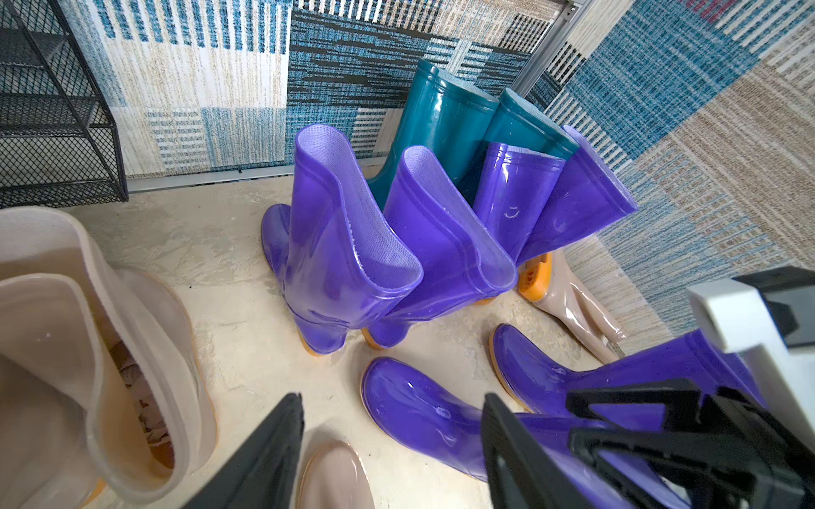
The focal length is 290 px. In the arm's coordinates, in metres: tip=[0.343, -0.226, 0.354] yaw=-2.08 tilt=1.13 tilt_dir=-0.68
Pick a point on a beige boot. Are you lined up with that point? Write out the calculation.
Beige boot: at (137, 310)
Where the gripper would land if lowered vertically: (300, 451)
Error right in the image ≈ -0.115 m
Error up in the image ≈ 0.047 m
Image right, in the arm's axes = (cos(yaw), sin(yaw)) = (cos(-2.08), sin(-2.08)) = (-0.487, -0.873)
Image up, in the arm's axes = (-sin(yaw), cos(yaw)) = (0.873, -0.487)
Move = error right · image right + error up · image up = -0.115 · (-0.487, -0.873) + 0.047 · (0.873, -0.487) = (0.097, 0.078) m
Target = tip + move = (0.343, -0.226) + (0.097, 0.078) = (0.440, -0.148) m
Length of the move = √(0.097² + 0.078²) = 0.124 m
Lined up (within 0.02 m)? 0.124 ≥ 0.02, so no
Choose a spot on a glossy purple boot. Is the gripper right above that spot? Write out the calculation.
Glossy purple boot: at (344, 276)
Where the gripper would land if lowered vertically: (300, 451)
Error right in the image ≈ -0.008 m (as if seen from straight overhead; perspective puts the point's pixel right of the landing spot)
Error up in the image ≈ 0.095 m
Image right, in the arm's axes = (cos(yaw), sin(yaw)) = (cos(-2.08), sin(-2.08)) = (-0.487, -0.873)
Image up, in the arm's axes = (-sin(yaw), cos(yaw)) = (0.873, -0.487)
Move = error right · image right + error up · image up = -0.008 · (-0.487, -0.873) + 0.095 · (0.873, -0.487) = (0.087, -0.039) m
Target = tip + move = (0.343, -0.226) + (0.087, -0.039) = (0.430, -0.265) m
Length of the move = √(0.087² + (-0.039)²) = 0.095 m
Lined up (within 0.02 m)? 0.095 ≥ 0.02, so no
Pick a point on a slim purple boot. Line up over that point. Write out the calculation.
Slim purple boot: at (519, 174)
Where the gripper would land if lowered vertically: (300, 451)
Error right in the image ≈ 0.244 m
Error up in the image ≈ 0.328 m
Image right, in the arm's axes = (cos(yaw), sin(yaw)) = (cos(-2.08), sin(-2.08)) = (-0.487, -0.873)
Image up, in the arm's axes = (-sin(yaw), cos(yaw)) = (0.873, -0.487)
Move = error right · image right + error up · image up = 0.244 · (-0.487, -0.873) + 0.328 · (0.873, -0.487) = (0.168, -0.373) m
Target = tip + move = (0.343, -0.226) + (0.168, -0.373) = (0.511, -0.599) m
Length of the move = √(0.168² + (-0.373)²) = 0.409 m
Already lined up (within 0.02 m)? 0.409 ≥ 0.02, so no
